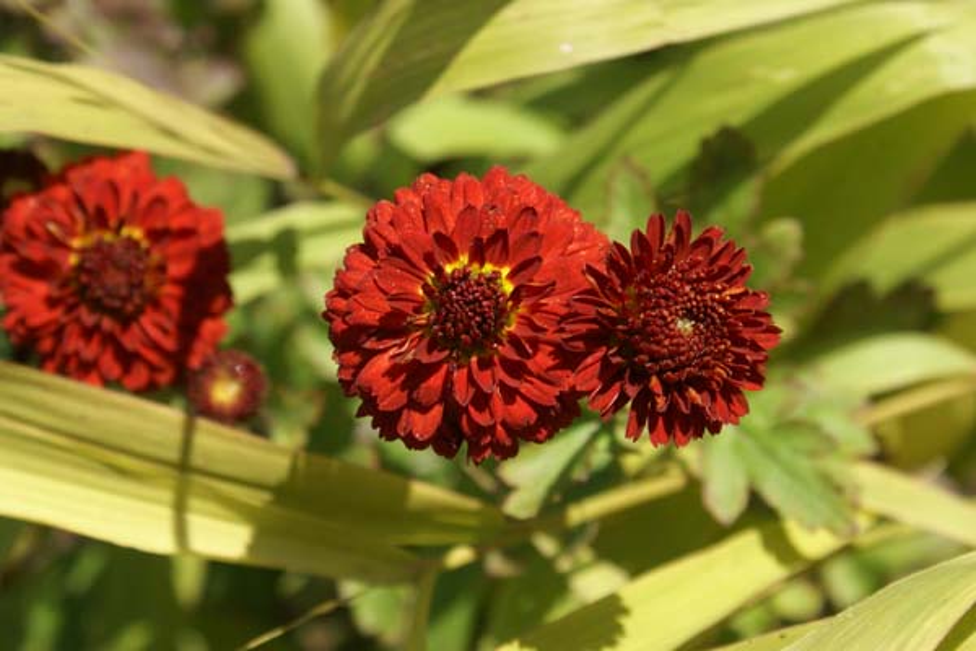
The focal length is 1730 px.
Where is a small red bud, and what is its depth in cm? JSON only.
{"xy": [228, 386], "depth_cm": 29.1}
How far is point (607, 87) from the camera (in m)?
0.41
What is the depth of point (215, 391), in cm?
29.1
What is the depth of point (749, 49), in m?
0.34
